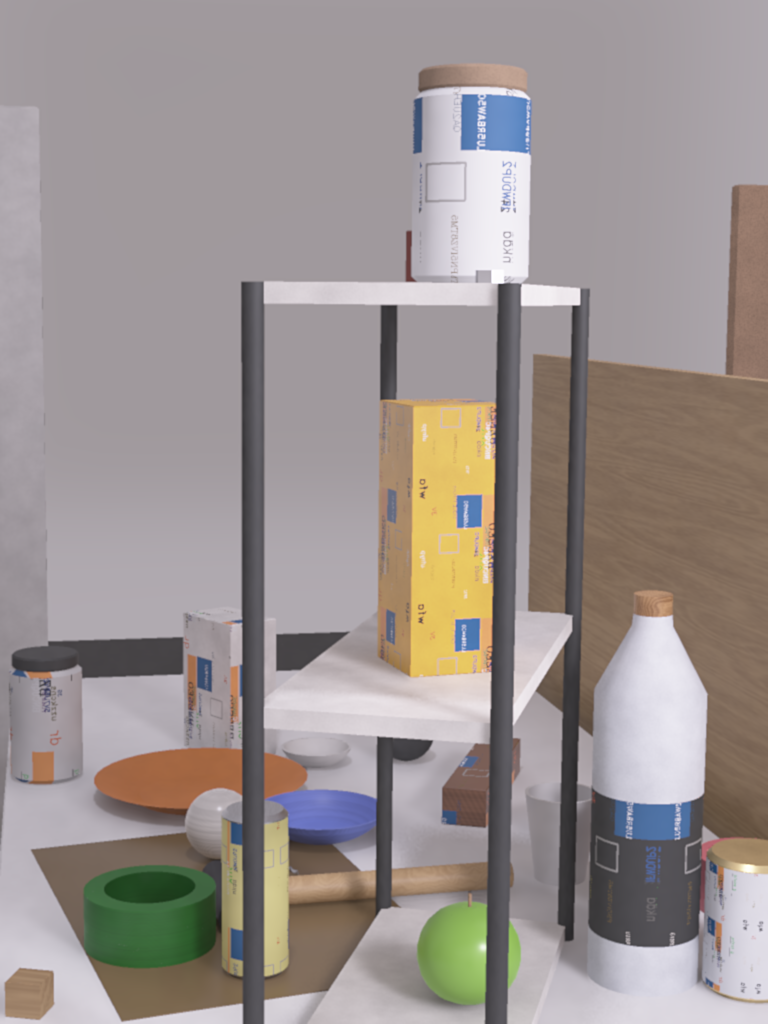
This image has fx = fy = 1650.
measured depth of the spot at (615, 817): 1.28 m
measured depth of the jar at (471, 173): 1.09 m
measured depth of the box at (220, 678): 1.93 m
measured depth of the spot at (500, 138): 1.09 m
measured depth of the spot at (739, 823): 1.73 m
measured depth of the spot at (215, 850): 1.57 m
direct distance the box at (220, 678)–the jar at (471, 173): 0.97 m
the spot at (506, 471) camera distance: 0.98 m
